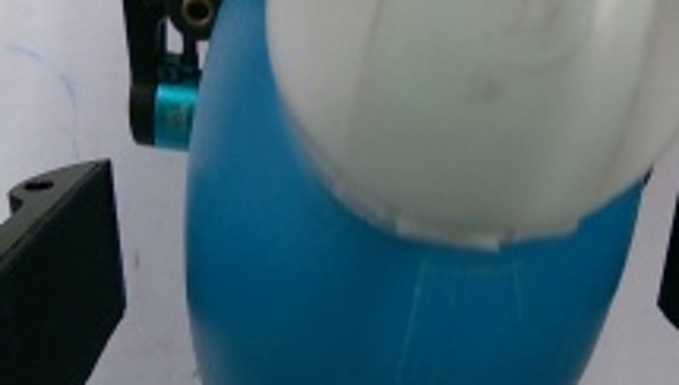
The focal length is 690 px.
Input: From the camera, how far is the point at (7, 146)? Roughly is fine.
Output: Approximately 27 centimeters
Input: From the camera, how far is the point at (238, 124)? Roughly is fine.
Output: Approximately 10 centimeters
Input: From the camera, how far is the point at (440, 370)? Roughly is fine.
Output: Approximately 9 centimeters
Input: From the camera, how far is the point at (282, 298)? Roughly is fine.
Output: Approximately 9 centimeters
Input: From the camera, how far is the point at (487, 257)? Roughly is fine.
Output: Approximately 9 centimeters
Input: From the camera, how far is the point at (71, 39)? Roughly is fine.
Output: Approximately 27 centimeters
